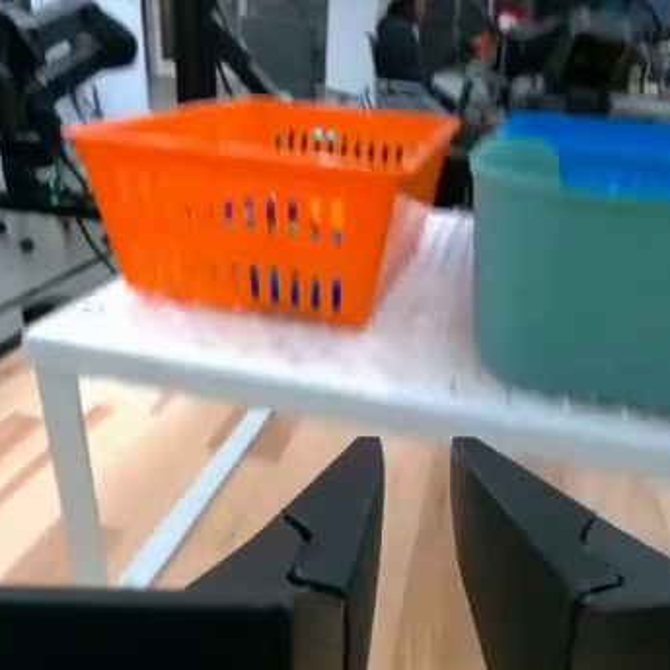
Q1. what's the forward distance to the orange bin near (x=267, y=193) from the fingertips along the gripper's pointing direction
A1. The approach depth from the fingertips to the orange bin near (x=267, y=193) is about 10.4cm.

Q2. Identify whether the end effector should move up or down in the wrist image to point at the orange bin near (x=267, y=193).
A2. To aim directly at the orange bin near (x=267, y=193), the end effector must shift, in its own camera frame, up.

